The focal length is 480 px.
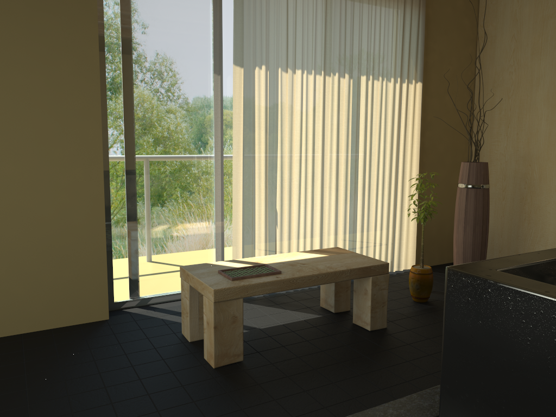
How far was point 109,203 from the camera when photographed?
3.11 m

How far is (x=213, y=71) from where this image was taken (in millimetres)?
3367

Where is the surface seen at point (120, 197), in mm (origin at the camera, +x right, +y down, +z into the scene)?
(-1031, -25, 3146)

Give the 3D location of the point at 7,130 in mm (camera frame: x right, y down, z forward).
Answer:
(-1485, -391, 2648)

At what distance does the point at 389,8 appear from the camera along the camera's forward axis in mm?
3804

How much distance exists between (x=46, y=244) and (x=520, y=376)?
8.32 ft

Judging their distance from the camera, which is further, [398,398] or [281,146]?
[281,146]

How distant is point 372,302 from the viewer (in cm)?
282

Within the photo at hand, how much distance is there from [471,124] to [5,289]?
3.24 m

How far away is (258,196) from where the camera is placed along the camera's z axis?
341 cm

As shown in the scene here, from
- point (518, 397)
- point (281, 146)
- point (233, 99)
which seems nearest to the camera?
point (518, 397)

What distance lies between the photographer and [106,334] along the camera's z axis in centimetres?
278

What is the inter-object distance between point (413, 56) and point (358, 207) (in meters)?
1.33

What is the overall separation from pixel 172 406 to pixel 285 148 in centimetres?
197

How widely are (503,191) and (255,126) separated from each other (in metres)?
2.36

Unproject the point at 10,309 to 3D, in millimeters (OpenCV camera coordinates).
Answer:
(-1527, 619, 2744)

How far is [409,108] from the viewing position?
13.2ft

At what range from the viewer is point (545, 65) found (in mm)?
3842

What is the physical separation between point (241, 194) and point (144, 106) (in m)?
0.87

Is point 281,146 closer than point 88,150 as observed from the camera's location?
No

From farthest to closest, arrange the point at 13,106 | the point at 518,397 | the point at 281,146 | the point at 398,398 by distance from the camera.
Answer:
the point at 281,146, the point at 13,106, the point at 398,398, the point at 518,397

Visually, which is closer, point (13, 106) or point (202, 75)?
point (13, 106)

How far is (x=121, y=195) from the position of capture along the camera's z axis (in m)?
3.15
